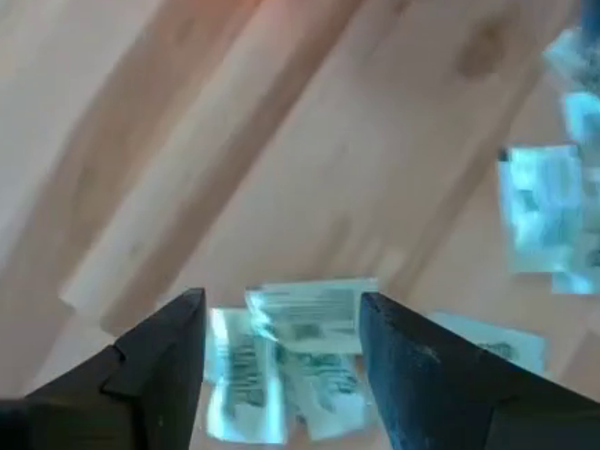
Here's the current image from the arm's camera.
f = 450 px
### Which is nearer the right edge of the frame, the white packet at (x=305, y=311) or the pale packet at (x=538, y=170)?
the pale packet

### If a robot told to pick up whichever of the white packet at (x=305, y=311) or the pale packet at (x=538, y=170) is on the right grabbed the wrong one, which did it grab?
the white packet

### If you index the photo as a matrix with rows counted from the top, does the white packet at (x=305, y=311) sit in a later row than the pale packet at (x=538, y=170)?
yes

